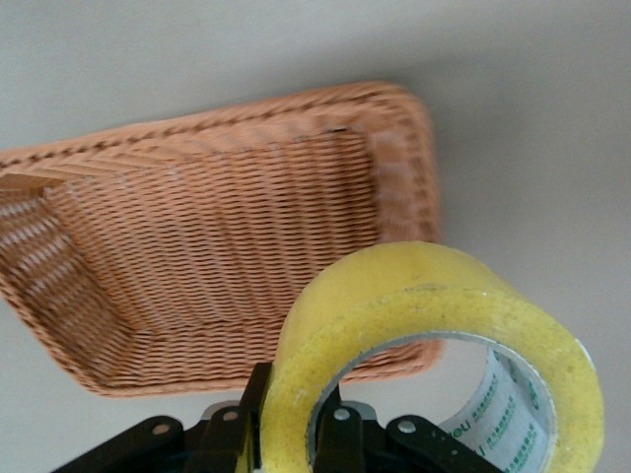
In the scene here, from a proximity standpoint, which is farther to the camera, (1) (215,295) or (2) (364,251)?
(1) (215,295)

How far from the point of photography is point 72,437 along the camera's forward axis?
526 millimetres

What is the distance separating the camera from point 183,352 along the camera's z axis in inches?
15.17

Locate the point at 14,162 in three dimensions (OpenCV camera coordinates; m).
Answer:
(-0.209, -0.054, 0.260)

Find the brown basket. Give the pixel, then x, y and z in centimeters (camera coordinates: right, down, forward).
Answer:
[197,246], at (-11.0, 0.6, 34.7)

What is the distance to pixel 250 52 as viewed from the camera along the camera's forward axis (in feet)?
0.872

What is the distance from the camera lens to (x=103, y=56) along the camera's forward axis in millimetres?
272

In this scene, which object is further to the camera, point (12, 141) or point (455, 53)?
point (12, 141)

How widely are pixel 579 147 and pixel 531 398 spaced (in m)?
0.231

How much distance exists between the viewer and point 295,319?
0.489 feet

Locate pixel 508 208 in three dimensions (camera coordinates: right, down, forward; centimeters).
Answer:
(15.8, -2.7, 31.7)

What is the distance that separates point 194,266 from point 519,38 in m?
0.315

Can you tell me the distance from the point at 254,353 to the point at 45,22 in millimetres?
308

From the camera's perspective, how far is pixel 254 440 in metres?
0.126

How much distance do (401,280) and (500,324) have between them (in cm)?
3.2

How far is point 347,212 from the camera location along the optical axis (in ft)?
1.058

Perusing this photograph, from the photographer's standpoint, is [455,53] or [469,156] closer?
[455,53]

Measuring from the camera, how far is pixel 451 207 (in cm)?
31.9
